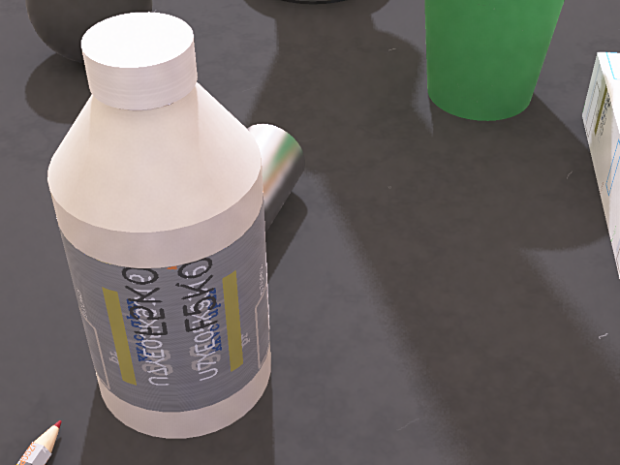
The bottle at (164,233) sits 24.4 centimetres from the camera.
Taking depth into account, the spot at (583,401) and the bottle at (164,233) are 16.8 centimetres apart.
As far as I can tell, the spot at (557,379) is 32.5 centimetres from the camera.
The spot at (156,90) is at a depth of 23.4 centimetres.
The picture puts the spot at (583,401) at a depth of 31.8 centimetres.
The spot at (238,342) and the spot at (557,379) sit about 12.2 centimetres from each other.
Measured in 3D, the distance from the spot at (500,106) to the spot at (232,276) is 22.6 centimetres.
